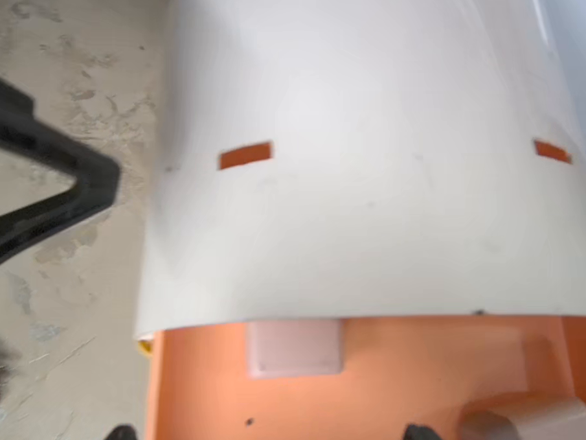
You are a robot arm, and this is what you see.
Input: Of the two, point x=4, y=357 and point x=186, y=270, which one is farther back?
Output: point x=4, y=357
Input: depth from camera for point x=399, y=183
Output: around 156 millimetres
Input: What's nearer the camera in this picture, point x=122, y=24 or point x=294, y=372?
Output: point x=294, y=372
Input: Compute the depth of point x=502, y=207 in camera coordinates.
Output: around 158 millimetres
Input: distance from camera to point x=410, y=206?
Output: around 154 millimetres
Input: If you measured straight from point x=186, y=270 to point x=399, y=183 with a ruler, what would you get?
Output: around 85 millimetres
